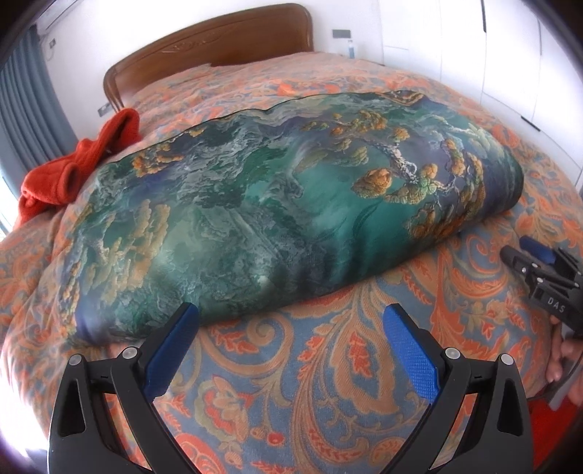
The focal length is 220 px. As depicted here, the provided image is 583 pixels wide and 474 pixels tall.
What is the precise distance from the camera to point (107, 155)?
1.684ft

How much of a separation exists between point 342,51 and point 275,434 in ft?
7.489

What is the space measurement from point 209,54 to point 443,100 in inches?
66.62

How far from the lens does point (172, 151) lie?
244 mm

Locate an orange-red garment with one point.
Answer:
(73, 164)

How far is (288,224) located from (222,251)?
4.6cm

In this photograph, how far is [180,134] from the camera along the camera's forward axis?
0.260 meters

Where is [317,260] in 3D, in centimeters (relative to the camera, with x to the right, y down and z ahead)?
(1.7, 1.2, 13.8)

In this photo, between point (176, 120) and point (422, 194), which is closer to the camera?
point (422, 194)

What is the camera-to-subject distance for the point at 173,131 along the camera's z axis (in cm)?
44.5

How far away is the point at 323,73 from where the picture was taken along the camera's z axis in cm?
59.6

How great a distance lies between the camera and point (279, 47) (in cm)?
127.4

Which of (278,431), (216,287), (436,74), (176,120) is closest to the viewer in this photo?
(278,431)

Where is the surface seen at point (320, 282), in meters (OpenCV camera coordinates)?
(0.020, 0.027, 0.143)

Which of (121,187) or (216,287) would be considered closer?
(216,287)

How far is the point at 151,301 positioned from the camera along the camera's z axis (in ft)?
0.433

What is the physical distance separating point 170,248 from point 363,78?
0.640 m

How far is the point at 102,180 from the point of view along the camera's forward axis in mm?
240
